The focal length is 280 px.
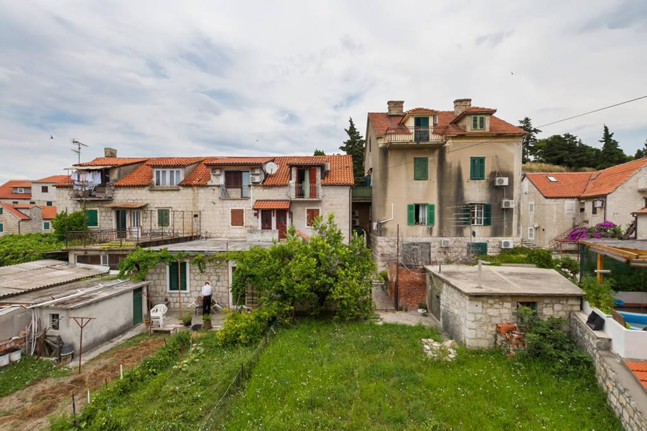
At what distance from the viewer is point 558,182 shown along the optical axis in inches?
1048

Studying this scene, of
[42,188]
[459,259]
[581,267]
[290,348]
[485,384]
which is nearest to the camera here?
[485,384]

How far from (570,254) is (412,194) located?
46.4 ft

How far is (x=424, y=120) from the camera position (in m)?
20.2

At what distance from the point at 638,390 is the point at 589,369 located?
180 centimetres

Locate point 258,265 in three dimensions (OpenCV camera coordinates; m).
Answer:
(-2.77, 2.14, 11.91)

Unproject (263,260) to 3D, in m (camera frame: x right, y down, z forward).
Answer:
(-2.48, 1.89, 11.67)

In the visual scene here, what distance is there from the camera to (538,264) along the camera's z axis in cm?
1406

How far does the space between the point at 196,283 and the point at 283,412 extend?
9313mm

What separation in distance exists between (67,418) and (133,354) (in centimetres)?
342

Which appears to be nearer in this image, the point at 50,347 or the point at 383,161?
the point at 50,347

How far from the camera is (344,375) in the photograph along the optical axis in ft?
25.8

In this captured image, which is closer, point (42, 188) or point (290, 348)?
point (290, 348)

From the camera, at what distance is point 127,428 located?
240 inches

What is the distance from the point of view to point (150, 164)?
71.4ft

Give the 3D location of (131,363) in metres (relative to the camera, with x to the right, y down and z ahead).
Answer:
(-6.26, 4.81, 9.14)

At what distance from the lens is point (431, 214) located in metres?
20.5

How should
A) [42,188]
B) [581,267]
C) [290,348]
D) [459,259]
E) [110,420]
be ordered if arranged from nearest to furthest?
[110,420] < [290,348] < [581,267] < [459,259] < [42,188]

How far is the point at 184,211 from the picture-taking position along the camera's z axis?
21297 millimetres

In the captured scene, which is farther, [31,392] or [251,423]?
[31,392]

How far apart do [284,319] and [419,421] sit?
643cm

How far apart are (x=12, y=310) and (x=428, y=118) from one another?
77.1ft

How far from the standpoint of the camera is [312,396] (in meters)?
6.85
